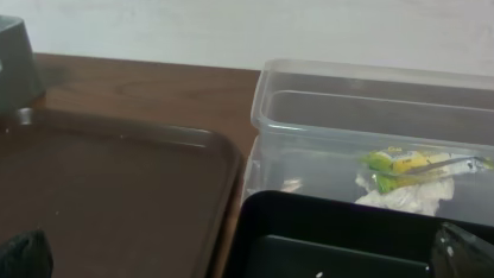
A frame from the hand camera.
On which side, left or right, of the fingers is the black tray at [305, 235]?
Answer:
right
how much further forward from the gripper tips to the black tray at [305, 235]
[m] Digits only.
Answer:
0.176
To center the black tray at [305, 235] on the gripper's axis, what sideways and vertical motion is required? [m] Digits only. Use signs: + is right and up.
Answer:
[0.059, -0.146]
